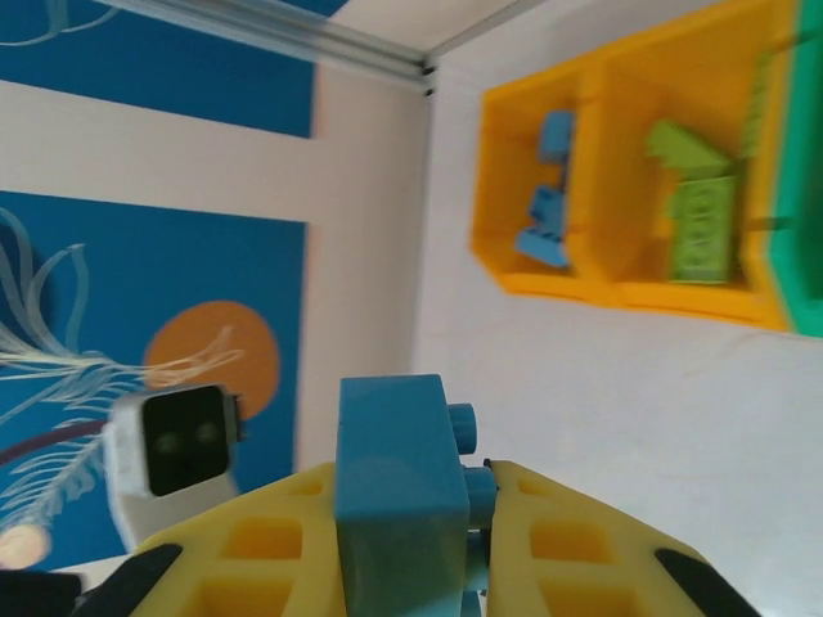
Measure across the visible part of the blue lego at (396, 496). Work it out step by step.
Actual size ≈ 2.4 cm
Opposite edges: (334, 496), (495, 496)
Size in pixels = 495 - 334 = 161 px
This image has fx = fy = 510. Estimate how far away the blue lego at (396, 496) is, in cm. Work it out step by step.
Depth = focal length * actual size / size in pixels = 510 * 2.4 / 161 = 7.6 cm
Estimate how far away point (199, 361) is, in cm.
61.5
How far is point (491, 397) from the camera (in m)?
0.544
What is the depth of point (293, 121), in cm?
64.7
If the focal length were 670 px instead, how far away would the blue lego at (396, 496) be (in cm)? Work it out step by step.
Depth = focal length * actual size / size in pixels = 670 * 2.4 / 161 = 10.0 cm
